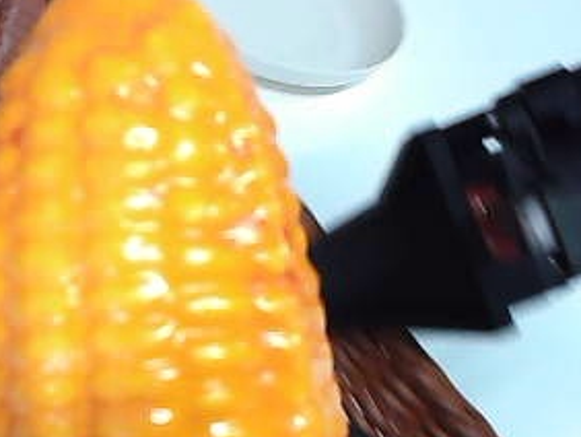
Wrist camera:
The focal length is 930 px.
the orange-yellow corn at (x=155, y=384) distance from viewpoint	9.1 cm.
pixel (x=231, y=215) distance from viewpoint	9.9 cm.
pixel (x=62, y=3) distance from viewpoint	11.2 cm.
